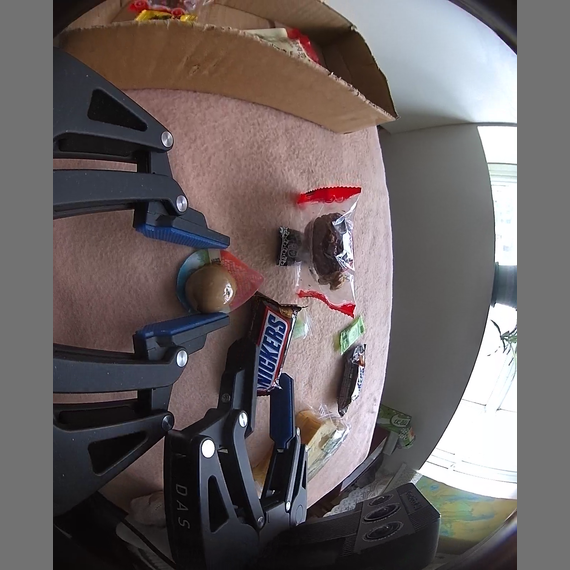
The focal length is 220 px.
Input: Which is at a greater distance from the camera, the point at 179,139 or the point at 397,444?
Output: Depth comparison of the point at 179,139 and the point at 397,444: the farther is the point at 397,444.
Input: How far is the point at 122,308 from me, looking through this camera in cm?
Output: The point at 122,308 is at a depth of 9.3 centimetres.
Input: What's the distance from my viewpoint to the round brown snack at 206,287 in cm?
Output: The round brown snack at 206,287 sits 10.7 centimetres from the camera.
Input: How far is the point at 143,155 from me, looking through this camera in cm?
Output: The distance between the lens and the point at 143,155 is 6.0 centimetres.
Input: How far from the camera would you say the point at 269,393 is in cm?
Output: The distance between the lens and the point at 269,393 is 15.2 centimetres.
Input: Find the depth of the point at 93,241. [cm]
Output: Relative to the camera, the point at 93,241 sits at a depth of 7.9 centimetres.
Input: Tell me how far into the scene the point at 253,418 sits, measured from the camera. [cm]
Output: The scene depth at the point at 253,418 is 9.0 centimetres.
